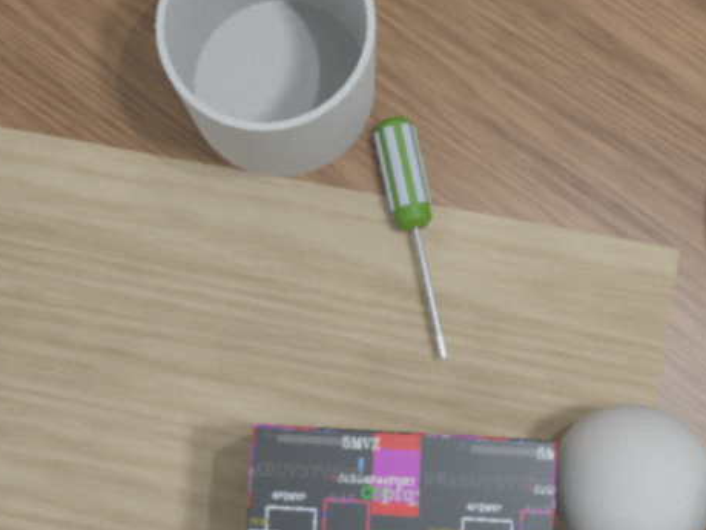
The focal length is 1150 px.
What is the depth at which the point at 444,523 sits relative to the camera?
442mm

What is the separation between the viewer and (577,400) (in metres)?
0.524

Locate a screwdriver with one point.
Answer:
(407, 194)

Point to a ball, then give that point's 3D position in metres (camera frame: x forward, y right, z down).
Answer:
(633, 486), at (0.454, 0.109, 0.086)

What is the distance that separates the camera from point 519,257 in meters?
0.533

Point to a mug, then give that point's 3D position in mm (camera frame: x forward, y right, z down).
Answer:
[275,39], at (545, -37, -107)

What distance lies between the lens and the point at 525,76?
0.545 meters

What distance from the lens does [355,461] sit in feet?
1.462

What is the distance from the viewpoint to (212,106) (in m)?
0.541

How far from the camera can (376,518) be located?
443 millimetres

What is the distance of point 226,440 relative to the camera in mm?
524

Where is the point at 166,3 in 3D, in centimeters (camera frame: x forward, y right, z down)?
(46.2, -7.5, -10.5)
